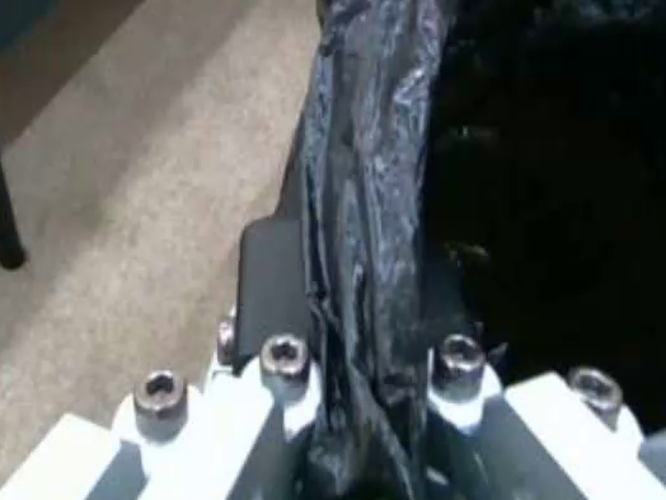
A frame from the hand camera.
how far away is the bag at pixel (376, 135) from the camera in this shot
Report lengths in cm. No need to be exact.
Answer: 10 cm
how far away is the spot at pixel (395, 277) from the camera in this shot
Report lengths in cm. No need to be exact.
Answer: 9 cm
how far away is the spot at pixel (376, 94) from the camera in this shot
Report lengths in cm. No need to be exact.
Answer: 10 cm
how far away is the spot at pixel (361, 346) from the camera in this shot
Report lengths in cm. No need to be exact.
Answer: 9 cm
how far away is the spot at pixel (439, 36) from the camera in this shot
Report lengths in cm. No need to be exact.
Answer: 11 cm
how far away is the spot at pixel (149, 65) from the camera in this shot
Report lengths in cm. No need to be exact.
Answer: 85 cm
